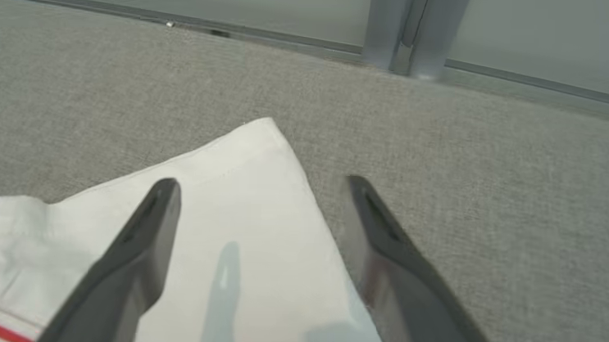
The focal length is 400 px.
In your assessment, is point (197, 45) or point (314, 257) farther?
point (197, 45)

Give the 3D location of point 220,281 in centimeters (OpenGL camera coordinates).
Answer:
(-3.5, -4.6, -16.6)

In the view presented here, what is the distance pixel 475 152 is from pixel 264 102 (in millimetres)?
106

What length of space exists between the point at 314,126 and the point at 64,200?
12.8cm

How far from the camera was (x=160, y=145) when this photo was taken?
7.80 inches

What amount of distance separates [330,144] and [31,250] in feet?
0.480

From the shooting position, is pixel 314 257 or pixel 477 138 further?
pixel 477 138

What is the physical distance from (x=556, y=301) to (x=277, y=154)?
128 mm

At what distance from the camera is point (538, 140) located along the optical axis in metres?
0.209

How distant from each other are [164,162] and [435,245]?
0.128 meters

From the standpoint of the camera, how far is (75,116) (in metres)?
0.205

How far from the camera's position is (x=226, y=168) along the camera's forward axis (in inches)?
7.60

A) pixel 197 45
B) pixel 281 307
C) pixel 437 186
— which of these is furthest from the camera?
pixel 197 45

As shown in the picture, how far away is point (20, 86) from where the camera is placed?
215 millimetres

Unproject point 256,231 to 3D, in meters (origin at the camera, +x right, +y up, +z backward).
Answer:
(-0.021, -0.027, -0.178)

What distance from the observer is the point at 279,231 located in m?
0.179

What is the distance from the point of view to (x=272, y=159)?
197 mm

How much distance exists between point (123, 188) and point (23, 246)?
0.049 metres

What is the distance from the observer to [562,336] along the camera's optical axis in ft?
0.546

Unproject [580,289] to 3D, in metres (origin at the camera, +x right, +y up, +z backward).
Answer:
(0.109, -0.047, -0.176)

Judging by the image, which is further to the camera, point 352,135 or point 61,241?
point 352,135

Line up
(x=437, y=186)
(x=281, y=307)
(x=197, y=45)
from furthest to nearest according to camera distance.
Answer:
1. (x=197, y=45)
2. (x=437, y=186)
3. (x=281, y=307)

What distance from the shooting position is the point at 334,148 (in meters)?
0.203
